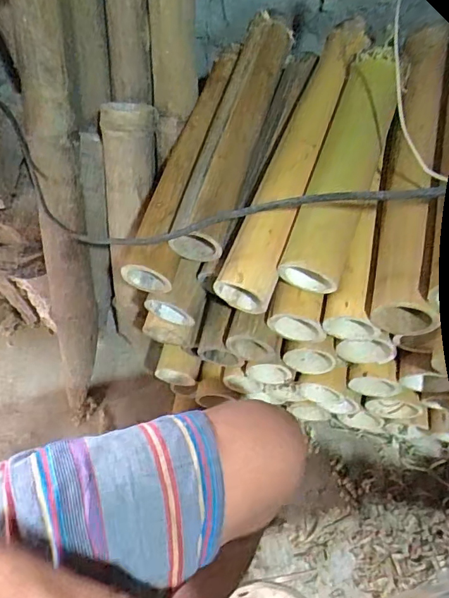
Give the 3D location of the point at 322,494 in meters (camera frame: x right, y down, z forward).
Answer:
(0.171, 0.341, 0.831)

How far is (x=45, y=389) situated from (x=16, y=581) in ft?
2.20

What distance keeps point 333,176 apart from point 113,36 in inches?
16.03

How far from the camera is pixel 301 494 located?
0.83 meters

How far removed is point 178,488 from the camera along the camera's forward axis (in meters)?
0.40

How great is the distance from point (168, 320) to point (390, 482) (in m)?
0.49

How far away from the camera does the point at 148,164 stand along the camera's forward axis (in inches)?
29.23

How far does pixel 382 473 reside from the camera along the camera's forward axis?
0.84 meters

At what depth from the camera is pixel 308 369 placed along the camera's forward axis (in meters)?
0.67

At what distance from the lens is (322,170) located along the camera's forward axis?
60.1 centimetres

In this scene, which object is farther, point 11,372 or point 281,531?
point 11,372

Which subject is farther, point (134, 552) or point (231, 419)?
point (231, 419)

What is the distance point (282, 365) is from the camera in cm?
65.0

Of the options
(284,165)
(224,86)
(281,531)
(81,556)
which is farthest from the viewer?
(281,531)

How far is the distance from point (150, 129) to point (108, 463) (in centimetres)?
50.2

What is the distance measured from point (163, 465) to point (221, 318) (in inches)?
11.14

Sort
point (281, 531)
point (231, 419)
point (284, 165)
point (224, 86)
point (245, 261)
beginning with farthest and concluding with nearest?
1. point (281, 531)
2. point (224, 86)
3. point (284, 165)
4. point (245, 261)
5. point (231, 419)

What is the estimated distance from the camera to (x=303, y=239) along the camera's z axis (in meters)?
0.53

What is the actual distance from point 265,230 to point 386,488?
54.3 cm

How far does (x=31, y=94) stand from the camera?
70.0 cm

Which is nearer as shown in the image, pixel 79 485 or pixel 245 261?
pixel 79 485

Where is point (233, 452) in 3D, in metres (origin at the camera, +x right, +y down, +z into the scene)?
(0.008, 0.143, 0.440)

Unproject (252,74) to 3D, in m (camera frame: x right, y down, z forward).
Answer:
(0.041, -0.326, 0.691)
